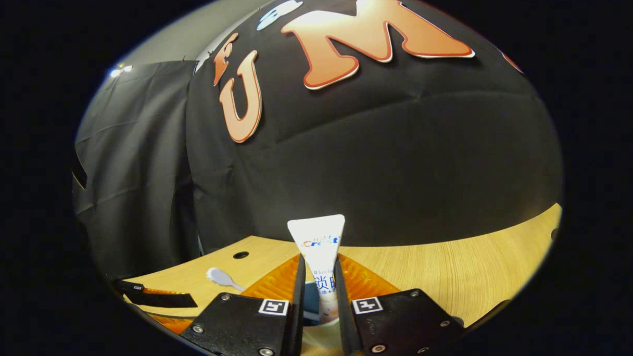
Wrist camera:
**Depth-wise, which is further back, the spot at (404, 260) or the spot at (287, 124)?
A: the spot at (287, 124)
B: the spot at (404, 260)**
A

**Which is nearer to us in this shot, the spot at (393, 156) or the spot at (303, 191)?
A: the spot at (303, 191)
B: the spot at (393, 156)**
B

**Determine whether the spot at (336, 178) is positioned farther from the camera than the spot at (240, 259).
A: Yes
B: No**
B

**What distance separates the spot at (280, 75) from the camera?
A: 195 mm
B: 126 mm
C: 82 mm
D: 301 mm**
D

**I'm wondering how far the spot at (240, 259) is from the spot at (393, 156).
A: 751 mm
B: 1824 mm
C: 482 mm
D: 1170 mm**
C

**Next, the distance between the spot at (404, 260) and the spot at (303, 191).
A: 123 mm
B: 1256 mm
C: 267 mm
D: 579 mm**
C

